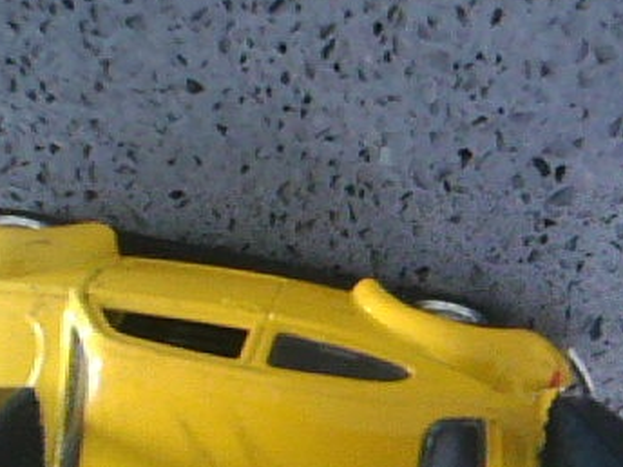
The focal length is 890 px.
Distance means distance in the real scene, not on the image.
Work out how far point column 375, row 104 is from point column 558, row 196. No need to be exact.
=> The segment joining point column 375, row 104 and point column 558, row 196 has a length of 3 centimetres.
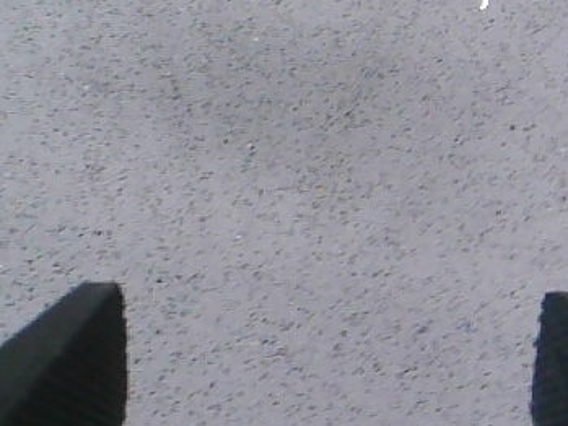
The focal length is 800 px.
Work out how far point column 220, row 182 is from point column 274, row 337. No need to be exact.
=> The segment joining point column 220, row 182 and point column 274, row 337 has a length of 9 centimetres.
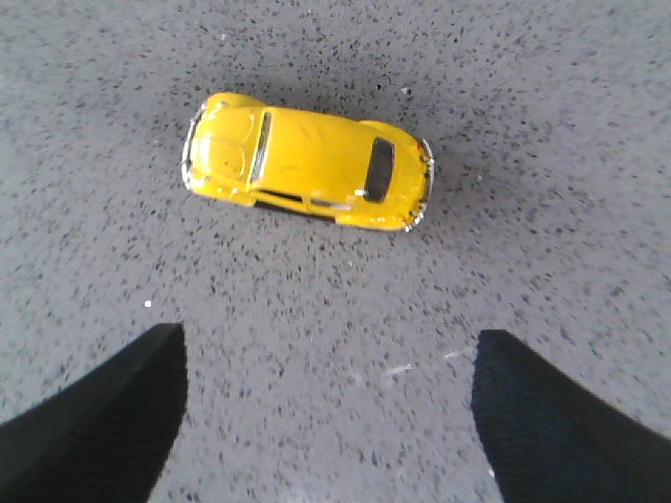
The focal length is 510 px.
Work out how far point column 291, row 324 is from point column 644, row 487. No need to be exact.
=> The segment joining point column 291, row 324 and point column 644, row 487 has a length of 19 centimetres.
